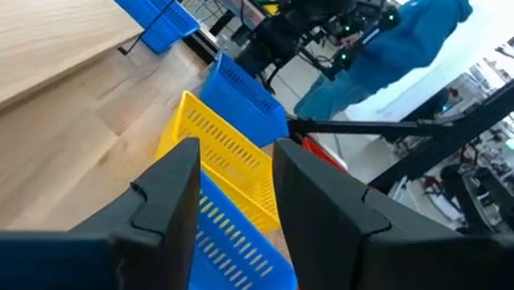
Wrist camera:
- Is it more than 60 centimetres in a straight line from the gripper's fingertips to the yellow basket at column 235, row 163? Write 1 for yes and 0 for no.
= 0
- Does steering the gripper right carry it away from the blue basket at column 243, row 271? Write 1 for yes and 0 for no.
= 0
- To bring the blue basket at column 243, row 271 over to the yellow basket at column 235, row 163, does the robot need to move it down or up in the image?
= up
